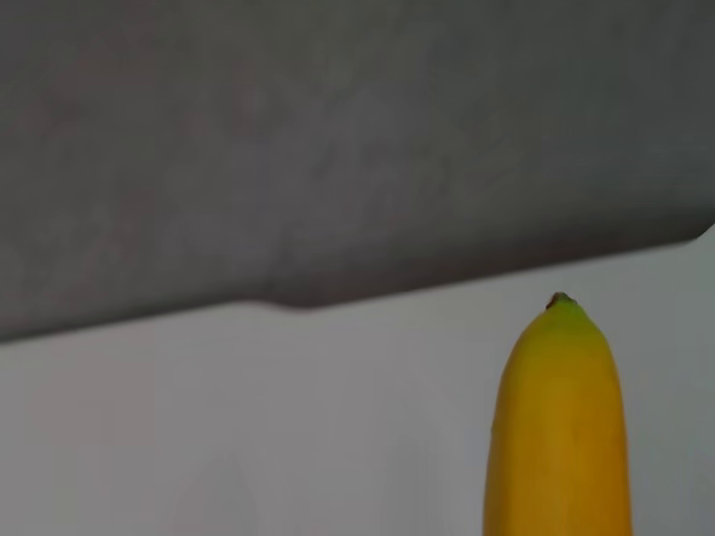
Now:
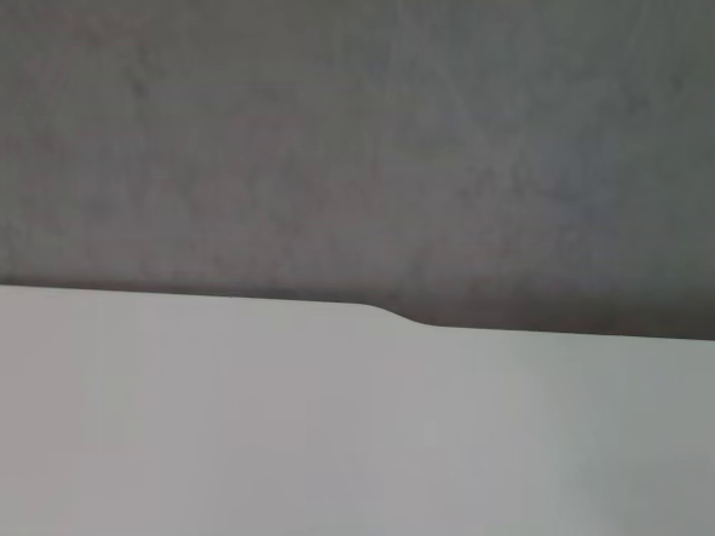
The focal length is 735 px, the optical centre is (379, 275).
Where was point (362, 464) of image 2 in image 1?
[243, 479]
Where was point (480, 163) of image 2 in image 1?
[313, 137]
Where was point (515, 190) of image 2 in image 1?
[357, 156]
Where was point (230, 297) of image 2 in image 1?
[95, 325]
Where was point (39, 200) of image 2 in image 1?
out of view
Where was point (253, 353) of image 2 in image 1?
[121, 385]
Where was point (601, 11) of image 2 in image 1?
out of view
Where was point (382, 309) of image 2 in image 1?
[256, 302]
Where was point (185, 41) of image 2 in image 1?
out of view
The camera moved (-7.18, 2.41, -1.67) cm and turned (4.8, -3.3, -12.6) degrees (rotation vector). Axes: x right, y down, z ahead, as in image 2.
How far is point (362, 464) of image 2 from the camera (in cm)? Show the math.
Same point in image 1: (243, 479)
Lens distortion: small
With the camera's turn undone = (243, 479) rotated by (-4.8, 3.3, 12.6) degrees = (235, 513)
Parallax in x = 235 − 362 = -127 px
Pixels from centre = 235 − 379 = -144 px
Depth = (focal length × move right − pixels from centre × move ahead) / parallax = (735 × (-7.18) − (-144) × (-1.67)) / (-127) = (-5277.3 − 240.48) / (-127) = -5517.78 / (-127) = 43.4 cm
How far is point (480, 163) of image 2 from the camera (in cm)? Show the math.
Same point in image 1: (313, 137)
Lens distortion: small
With the camera's turn undone = (313, 137) rotated by (-4.8, 3.3, 12.6) degrees = (380, 193)
Parallax in x = 380 − 480 = -100 px
Pixels from centre = 380 − 379 = 1 px
Depth = (focal length × move right − pixels from centre × move ahead) / parallax = (735 × (-7.18) − 1 × (-1.67)) / (-100) = (-5277.3 − (-1.67)) / (-100) = -5275.63 / (-100) = 52.8 cm
